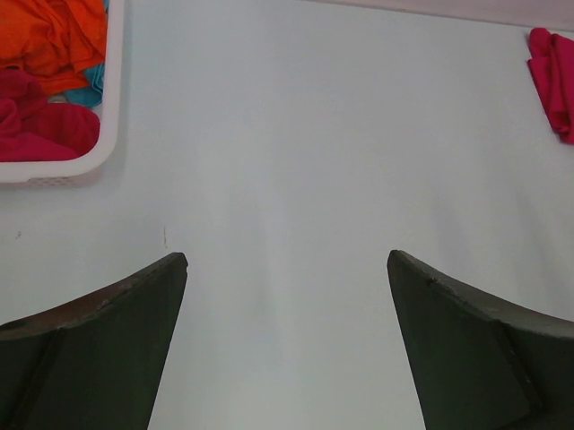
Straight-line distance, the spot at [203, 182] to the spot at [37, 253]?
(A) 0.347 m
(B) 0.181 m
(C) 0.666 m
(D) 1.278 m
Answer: (B)
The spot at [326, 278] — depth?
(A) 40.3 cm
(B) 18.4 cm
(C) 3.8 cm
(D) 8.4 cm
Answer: (A)
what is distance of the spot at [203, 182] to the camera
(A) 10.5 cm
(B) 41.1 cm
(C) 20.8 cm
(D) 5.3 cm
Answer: (B)
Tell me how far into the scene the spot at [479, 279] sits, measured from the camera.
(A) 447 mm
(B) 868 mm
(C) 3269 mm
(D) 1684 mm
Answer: (A)
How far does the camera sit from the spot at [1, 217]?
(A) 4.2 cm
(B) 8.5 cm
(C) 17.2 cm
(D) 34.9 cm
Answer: (D)
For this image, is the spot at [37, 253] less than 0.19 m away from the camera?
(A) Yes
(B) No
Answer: (B)
